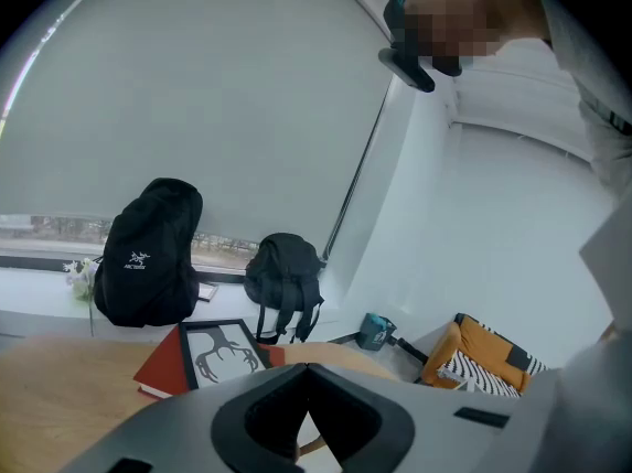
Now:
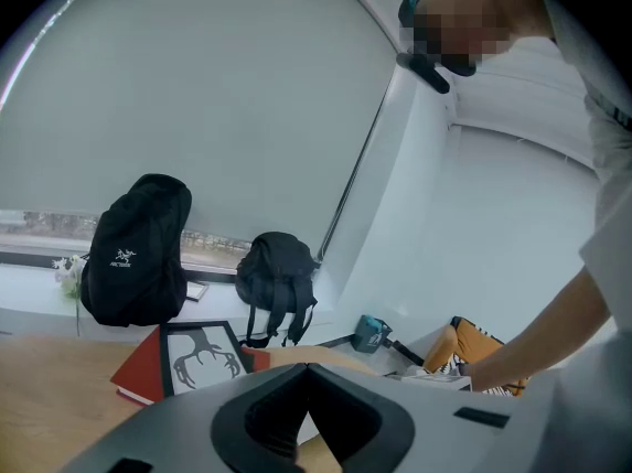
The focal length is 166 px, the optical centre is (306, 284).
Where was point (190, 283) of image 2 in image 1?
[201, 284]
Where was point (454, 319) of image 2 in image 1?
[458, 315]
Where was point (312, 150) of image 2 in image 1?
[316, 152]
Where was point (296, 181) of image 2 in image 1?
[301, 183]
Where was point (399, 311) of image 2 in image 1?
[403, 309]
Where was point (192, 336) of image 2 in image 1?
[210, 334]
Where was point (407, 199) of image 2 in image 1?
[409, 198]
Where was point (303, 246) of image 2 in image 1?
[309, 246]
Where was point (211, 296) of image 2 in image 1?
[221, 296]
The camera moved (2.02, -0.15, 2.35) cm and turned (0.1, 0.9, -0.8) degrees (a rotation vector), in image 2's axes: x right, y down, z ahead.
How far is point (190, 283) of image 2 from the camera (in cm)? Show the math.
In image 1: (201, 284)
Lens distortion: too large to triangulate
Estimated depth ≈ 63.3 cm
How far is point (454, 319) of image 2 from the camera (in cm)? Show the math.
In image 1: (458, 315)
Lens distortion: too large to triangulate
Estimated depth ≈ 121.4 cm
